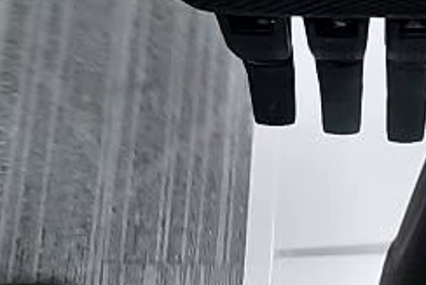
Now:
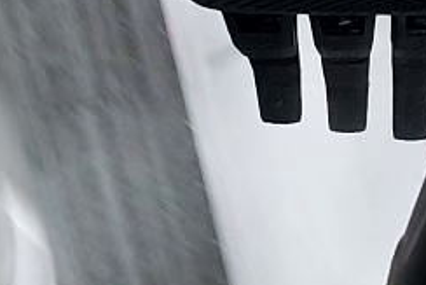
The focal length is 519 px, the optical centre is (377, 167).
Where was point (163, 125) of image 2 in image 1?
out of view
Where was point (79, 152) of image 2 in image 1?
out of view
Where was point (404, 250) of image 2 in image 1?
on the gripper
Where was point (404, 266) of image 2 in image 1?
on the gripper
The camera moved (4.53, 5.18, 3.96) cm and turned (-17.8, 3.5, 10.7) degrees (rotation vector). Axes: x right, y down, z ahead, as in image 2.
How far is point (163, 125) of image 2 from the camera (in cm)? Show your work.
In image 1: out of view, so can't triangulate
Depth by eye ~ 60.1 cm
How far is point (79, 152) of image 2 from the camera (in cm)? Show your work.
In image 1: out of view, so can't triangulate
Depth by eye ~ 55.5 cm
